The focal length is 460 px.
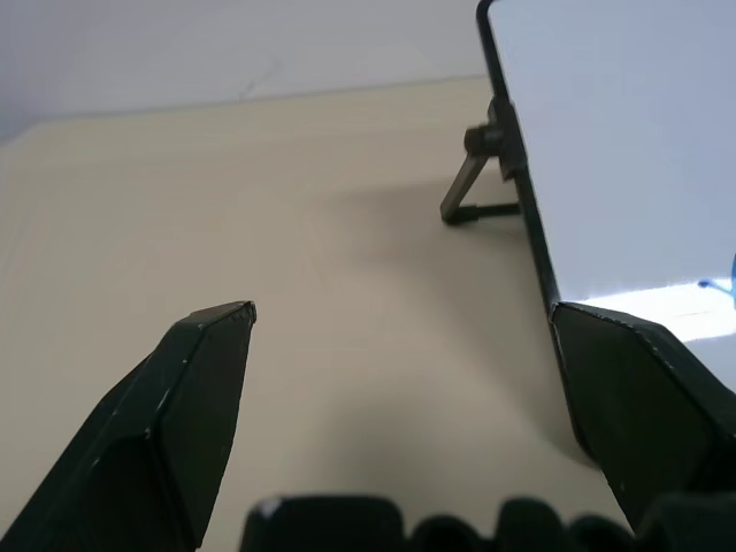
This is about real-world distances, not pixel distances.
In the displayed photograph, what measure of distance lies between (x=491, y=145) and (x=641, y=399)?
0.121m

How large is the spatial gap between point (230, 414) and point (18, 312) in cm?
23.0

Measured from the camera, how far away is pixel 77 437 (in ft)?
0.192

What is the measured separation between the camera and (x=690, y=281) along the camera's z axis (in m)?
0.152

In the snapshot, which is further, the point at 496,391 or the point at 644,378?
the point at 496,391

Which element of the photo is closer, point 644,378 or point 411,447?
point 644,378

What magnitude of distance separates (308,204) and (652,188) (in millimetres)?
192

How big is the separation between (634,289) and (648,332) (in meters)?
0.089

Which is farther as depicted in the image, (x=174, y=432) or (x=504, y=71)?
(x=504, y=71)

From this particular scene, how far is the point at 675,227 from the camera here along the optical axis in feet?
0.517

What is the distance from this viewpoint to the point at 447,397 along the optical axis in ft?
0.604

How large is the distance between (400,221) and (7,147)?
0.386 metres

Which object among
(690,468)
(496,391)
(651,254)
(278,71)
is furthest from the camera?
(278,71)

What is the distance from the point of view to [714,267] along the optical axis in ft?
0.501

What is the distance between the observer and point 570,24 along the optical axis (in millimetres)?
186

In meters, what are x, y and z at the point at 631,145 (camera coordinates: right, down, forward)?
(0.099, -0.050, 0.169)

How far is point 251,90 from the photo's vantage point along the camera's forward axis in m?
0.437

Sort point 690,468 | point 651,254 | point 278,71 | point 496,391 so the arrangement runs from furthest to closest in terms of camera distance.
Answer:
point 278,71 → point 496,391 → point 651,254 → point 690,468

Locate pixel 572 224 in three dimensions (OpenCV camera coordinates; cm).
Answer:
(7.2, -1.9, 16.1)

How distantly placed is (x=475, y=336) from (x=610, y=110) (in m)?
0.108

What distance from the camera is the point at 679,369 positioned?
0.067m

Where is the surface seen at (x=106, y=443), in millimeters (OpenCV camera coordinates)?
(-33, 21, 57)

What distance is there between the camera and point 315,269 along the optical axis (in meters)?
0.251
